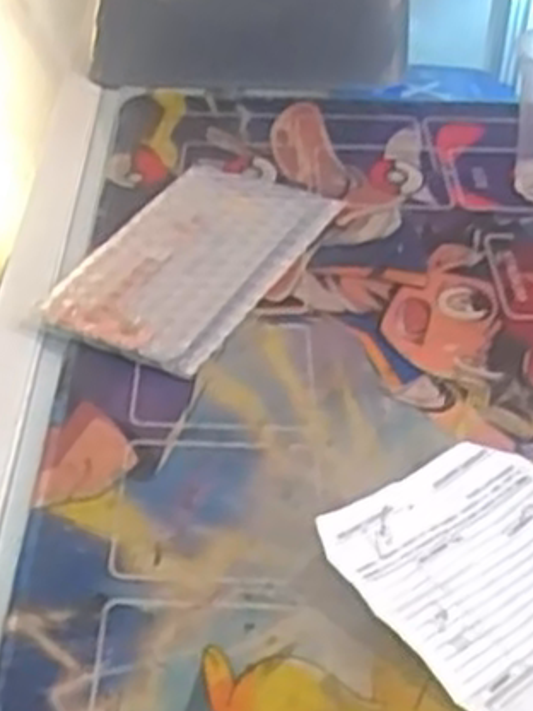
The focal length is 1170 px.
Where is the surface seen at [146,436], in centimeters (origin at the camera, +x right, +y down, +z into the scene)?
(-4.9, 3.3, 47.5)

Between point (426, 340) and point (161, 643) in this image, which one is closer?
point (161, 643)

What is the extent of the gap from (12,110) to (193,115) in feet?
1.552

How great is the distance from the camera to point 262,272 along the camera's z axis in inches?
21.97

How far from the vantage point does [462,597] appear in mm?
407

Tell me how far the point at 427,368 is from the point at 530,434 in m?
0.058

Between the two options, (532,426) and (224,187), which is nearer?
(532,426)

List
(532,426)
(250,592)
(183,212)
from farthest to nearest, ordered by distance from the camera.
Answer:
(183,212)
(532,426)
(250,592)

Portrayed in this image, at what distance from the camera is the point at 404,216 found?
62.5 centimetres

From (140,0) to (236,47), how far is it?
73 mm

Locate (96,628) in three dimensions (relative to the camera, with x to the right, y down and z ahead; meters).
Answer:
(-0.058, 0.093, 0.396)

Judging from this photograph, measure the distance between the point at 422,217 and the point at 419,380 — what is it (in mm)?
144

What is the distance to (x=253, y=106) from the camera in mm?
724

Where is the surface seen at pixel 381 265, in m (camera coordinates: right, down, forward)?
(0.057, -0.045, 0.587)

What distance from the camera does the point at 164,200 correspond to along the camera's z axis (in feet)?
1.996

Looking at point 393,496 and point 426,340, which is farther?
point 426,340

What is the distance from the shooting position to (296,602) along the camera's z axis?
16.07 inches

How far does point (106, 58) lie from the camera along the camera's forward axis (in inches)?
30.10

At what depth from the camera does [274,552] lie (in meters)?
0.424

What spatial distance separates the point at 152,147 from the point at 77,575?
12.96 inches

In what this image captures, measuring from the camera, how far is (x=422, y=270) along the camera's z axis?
0.584m

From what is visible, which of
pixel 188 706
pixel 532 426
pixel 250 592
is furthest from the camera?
pixel 532 426

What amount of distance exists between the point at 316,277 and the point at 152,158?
14.8 cm
